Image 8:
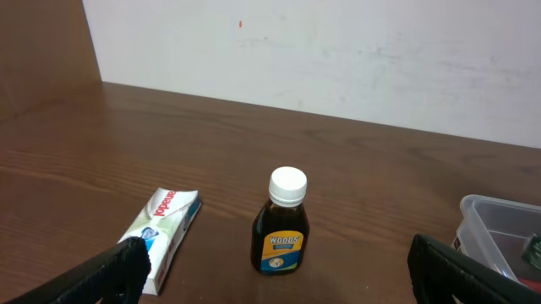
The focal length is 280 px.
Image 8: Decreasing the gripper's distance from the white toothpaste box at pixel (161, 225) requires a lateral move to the left.
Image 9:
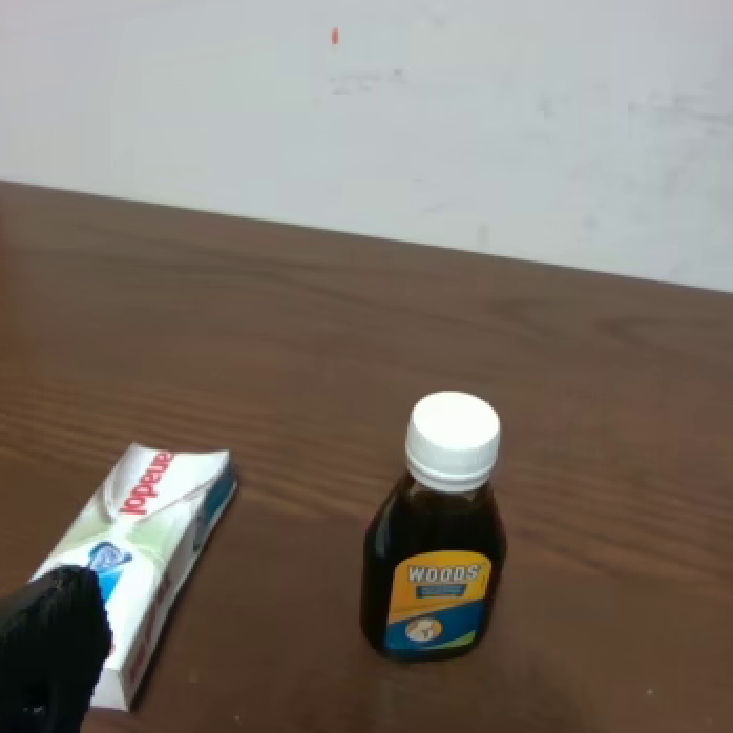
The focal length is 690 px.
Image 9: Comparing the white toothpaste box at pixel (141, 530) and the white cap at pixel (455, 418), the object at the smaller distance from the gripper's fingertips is the white cap.
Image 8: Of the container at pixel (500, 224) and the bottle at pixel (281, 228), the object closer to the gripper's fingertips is the bottle.
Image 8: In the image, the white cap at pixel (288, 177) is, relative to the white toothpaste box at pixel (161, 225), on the right.
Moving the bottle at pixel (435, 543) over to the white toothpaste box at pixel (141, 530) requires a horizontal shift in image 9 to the left.
